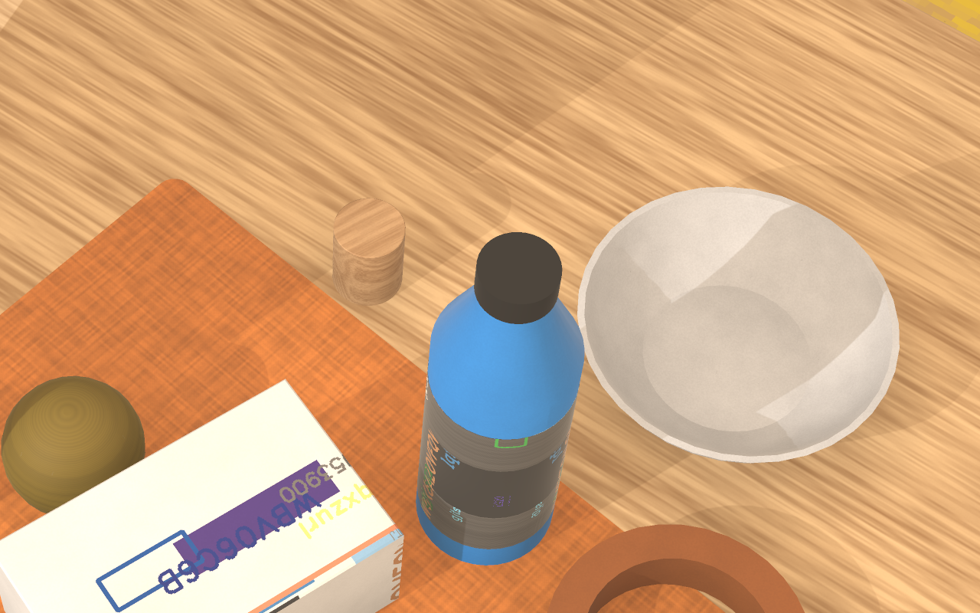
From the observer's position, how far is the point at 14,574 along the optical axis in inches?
33.08

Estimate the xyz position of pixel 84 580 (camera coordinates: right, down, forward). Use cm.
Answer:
(-15.1, 10.2, 84.1)

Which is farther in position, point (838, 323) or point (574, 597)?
point (838, 323)

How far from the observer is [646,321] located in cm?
98.2

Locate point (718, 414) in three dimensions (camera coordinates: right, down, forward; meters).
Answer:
(0.097, 0.046, 0.961)

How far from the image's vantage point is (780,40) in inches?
42.46

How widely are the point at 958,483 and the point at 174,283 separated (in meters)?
0.346

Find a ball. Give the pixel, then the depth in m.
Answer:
(69,440), 0.876 m

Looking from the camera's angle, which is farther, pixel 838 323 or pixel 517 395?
pixel 838 323

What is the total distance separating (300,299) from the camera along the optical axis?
98.1 cm

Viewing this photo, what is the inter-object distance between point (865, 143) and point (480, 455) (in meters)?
0.302

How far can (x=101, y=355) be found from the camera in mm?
960

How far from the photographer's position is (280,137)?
1027mm

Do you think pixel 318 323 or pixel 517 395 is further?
pixel 318 323

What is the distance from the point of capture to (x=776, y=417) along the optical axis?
96.2cm

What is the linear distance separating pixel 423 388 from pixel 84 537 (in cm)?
17.5

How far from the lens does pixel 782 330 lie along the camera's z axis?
0.986 m

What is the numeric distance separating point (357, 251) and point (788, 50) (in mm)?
254

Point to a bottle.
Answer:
[498,405]
